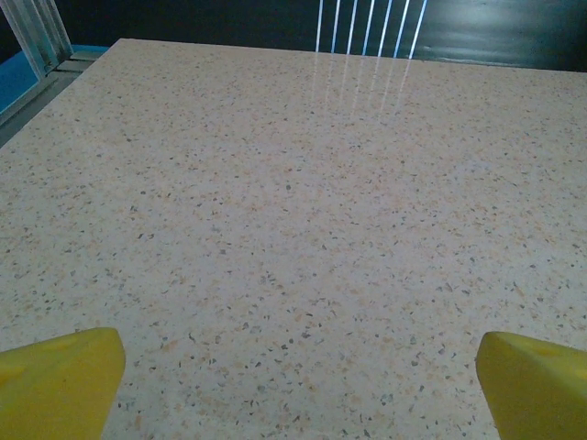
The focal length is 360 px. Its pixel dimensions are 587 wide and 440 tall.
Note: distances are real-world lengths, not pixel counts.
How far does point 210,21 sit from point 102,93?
159 mm

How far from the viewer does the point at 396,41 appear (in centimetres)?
40.8

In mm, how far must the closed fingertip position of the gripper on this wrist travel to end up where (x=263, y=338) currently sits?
86

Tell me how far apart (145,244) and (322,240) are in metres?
0.106

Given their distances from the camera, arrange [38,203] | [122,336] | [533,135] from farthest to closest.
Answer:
[533,135] → [38,203] → [122,336]

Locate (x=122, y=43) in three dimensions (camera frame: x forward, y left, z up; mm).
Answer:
(411, 199, 205)

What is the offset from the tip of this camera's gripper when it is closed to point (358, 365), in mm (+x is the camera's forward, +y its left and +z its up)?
(74, -29, -34)

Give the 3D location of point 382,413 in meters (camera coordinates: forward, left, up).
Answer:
(0.152, -0.038, -0.084)

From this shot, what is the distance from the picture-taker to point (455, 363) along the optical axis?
0.169m

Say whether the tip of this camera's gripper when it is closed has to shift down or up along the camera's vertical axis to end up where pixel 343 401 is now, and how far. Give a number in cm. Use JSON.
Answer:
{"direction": "down", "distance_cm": 4.5}

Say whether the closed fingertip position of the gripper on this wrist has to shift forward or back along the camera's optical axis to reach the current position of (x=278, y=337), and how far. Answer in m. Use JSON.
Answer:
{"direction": "forward", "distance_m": 0.081}

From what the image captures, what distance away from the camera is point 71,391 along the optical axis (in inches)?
2.92

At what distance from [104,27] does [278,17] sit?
208mm

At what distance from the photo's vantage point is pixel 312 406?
15.3 cm

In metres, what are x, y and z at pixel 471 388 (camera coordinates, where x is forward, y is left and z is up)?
(0.161, -0.081, -0.077)

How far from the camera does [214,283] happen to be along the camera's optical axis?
194 millimetres

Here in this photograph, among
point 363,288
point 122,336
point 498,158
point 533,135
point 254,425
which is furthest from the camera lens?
point 533,135

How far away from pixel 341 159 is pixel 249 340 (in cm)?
15.8

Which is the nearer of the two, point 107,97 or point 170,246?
point 170,246

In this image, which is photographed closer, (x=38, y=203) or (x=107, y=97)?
(x=38, y=203)

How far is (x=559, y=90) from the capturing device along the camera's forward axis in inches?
14.98

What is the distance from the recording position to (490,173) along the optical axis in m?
0.273

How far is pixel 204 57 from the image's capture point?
395 mm

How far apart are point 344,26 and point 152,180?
28.9 cm

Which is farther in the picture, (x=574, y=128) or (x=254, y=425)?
(x=574, y=128)

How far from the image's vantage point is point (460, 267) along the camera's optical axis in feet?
0.687
